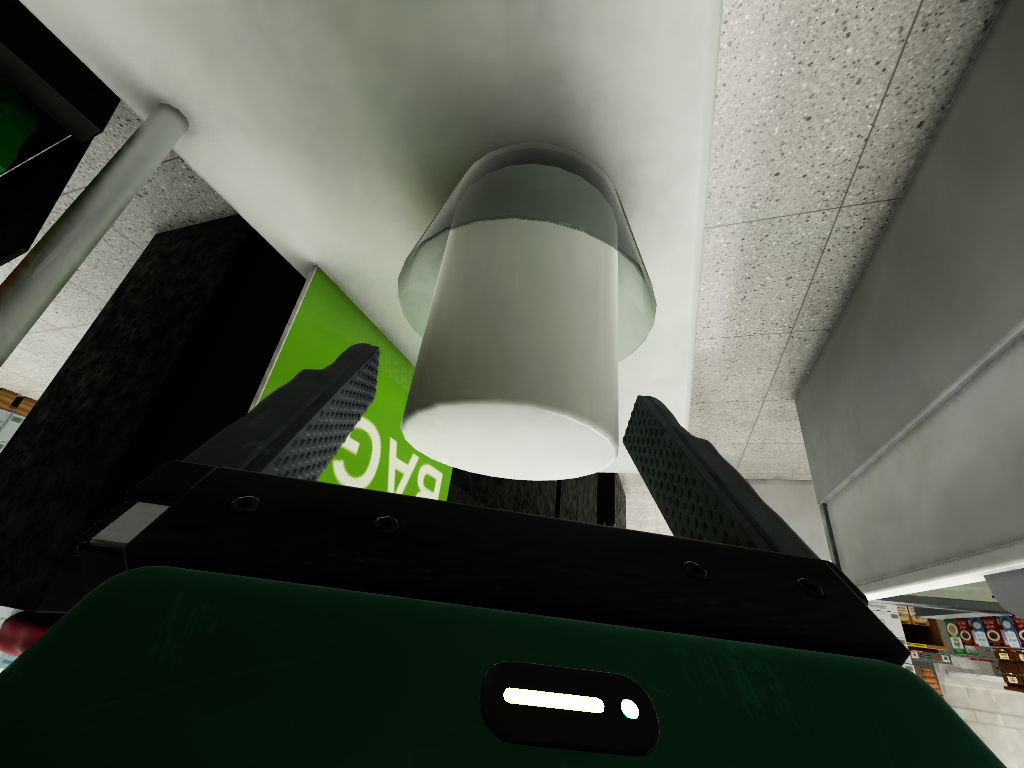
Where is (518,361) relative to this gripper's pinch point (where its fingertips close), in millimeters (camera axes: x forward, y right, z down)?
(-55, 4, -12)

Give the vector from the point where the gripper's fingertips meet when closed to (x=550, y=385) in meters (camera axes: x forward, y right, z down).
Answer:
(-0.057, 0.014, -0.005)

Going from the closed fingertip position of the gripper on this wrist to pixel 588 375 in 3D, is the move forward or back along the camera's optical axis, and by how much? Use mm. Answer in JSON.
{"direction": "back", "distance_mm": 48}

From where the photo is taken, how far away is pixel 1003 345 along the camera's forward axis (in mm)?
840

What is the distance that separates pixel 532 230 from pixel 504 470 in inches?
3.81

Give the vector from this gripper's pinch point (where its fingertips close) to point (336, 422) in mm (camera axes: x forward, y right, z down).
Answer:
(-50, -53, 7)

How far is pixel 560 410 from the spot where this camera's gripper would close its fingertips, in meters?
0.06

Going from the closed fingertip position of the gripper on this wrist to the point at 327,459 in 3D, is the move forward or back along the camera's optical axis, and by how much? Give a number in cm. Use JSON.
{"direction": "back", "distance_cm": 5.3}

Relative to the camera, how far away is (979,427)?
0.93m

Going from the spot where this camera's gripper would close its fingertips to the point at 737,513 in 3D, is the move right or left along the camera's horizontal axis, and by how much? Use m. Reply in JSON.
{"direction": "right", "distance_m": 0.061}

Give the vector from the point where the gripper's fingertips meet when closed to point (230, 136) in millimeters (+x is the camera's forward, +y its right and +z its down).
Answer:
(6, -124, -116)

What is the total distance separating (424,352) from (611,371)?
2.60 inches

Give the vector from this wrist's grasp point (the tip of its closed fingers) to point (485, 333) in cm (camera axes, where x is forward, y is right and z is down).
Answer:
(-4.9, -0.6, -2.1)

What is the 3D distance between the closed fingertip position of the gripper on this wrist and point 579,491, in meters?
2.36

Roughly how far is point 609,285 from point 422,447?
3.79 inches

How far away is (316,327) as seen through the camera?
25.7cm

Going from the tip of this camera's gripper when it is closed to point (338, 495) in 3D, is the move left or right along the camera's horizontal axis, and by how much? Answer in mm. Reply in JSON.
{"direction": "left", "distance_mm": 26}

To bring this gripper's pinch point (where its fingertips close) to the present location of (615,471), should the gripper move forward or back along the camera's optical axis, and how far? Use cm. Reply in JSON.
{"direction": "forward", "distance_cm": 35.9}

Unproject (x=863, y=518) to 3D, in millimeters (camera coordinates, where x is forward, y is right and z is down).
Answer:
(1501, 1232, 472)

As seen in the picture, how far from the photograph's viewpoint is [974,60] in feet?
2.83
